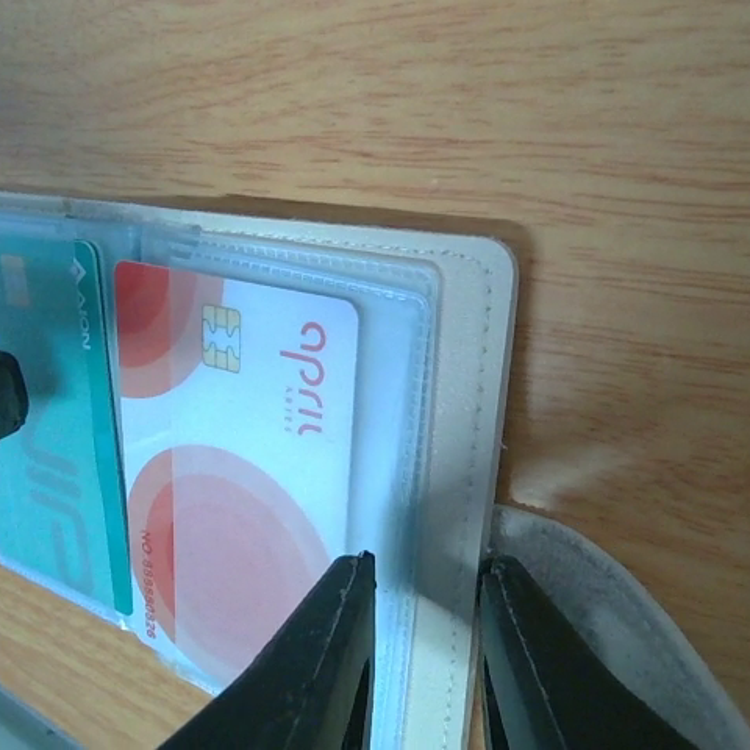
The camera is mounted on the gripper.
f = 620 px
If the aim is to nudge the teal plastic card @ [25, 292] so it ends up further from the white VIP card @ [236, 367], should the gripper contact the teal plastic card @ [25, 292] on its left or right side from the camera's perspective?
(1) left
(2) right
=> (2) right
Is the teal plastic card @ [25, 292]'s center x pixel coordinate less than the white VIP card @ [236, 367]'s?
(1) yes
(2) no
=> (1) yes
